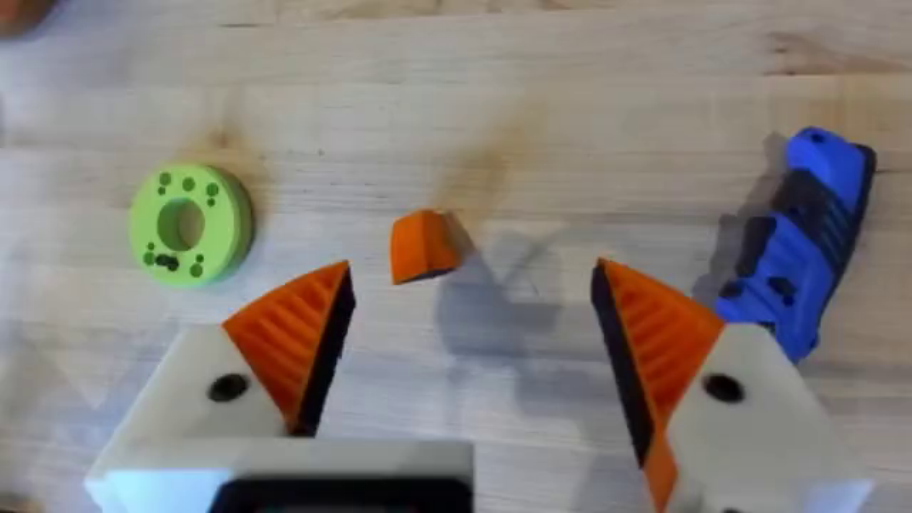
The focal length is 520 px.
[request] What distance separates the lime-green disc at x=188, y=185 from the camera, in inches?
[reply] Roughly 14.7 in from the viewpoint.
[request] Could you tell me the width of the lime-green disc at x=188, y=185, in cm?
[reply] Approximately 9.1 cm.
